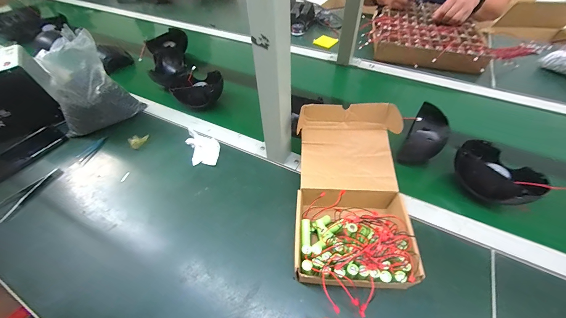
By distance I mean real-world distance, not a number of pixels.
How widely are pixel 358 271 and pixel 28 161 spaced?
72.0 cm

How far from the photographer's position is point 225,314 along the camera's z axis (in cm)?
33.8

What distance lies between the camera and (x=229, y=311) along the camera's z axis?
0.340 metres

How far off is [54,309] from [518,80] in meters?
1.250

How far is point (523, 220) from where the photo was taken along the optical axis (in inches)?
20.80

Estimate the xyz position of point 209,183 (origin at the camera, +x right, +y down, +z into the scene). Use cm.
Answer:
(-14.6, 5.0, 47.9)

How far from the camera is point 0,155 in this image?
56.3 cm

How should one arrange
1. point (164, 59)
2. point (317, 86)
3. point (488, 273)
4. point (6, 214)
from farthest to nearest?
point (317, 86), point (164, 59), point (6, 214), point (488, 273)

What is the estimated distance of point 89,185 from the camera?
48.6cm

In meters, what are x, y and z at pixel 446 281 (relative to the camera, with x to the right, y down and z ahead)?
(0.248, 0.187, 0.364)

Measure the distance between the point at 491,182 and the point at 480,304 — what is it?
20.1cm

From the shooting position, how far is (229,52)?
1.342 metres

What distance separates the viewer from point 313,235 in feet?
1.292

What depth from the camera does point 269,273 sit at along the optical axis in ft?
1.210

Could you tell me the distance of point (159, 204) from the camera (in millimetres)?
449

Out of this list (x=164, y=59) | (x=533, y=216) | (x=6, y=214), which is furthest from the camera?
(x=164, y=59)

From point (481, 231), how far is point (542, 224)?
0.248 meters

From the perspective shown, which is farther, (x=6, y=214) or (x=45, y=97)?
(x=45, y=97)

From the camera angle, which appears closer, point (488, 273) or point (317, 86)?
point (488, 273)

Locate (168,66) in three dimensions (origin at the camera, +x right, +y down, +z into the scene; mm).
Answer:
(-339, -275, 712)

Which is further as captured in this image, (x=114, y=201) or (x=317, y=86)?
(x=317, y=86)

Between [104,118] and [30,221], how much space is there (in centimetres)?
24.6

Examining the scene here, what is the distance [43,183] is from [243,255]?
44.5 cm
